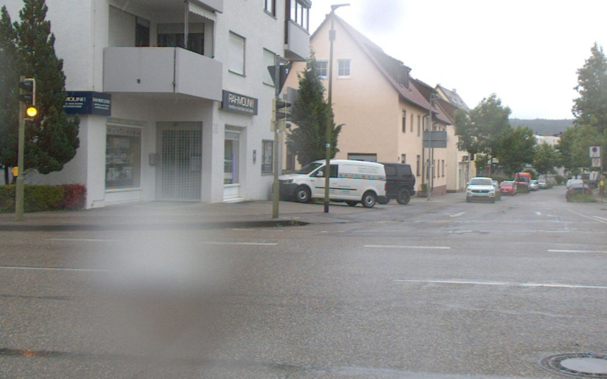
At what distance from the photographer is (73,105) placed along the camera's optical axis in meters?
22.8

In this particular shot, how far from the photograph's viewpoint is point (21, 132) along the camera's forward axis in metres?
20.6

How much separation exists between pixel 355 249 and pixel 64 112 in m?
11.1

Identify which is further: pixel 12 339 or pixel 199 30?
pixel 199 30

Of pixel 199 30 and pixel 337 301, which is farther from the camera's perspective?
pixel 199 30

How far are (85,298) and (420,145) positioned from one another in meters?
52.9

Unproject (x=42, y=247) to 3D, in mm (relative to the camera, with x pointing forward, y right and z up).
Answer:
(13815, -4296, -898)

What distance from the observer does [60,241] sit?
583 inches

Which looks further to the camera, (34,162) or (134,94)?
(134,94)

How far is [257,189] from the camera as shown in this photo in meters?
31.7

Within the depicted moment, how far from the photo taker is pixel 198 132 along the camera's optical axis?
27.0 m

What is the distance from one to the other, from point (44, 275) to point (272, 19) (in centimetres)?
2370

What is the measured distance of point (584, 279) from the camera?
380 inches

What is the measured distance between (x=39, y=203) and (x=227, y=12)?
968 centimetres

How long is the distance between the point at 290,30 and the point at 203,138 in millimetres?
10124

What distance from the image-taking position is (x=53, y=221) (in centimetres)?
1859

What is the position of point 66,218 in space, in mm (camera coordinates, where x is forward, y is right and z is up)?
(19570, -5534, -627)

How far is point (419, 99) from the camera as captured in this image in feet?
199

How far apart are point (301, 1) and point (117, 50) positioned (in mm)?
15134

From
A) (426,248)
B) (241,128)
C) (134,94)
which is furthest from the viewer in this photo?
(241,128)

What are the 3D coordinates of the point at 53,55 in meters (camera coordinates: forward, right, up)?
(21.12, -6.37, 3.27)

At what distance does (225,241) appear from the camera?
14.7 metres

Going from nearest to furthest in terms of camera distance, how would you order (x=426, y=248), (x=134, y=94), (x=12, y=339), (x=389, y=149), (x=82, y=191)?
(x=12, y=339)
(x=426, y=248)
(x=82, y=191)
(x=134, y=94)
(x=389, y=149)
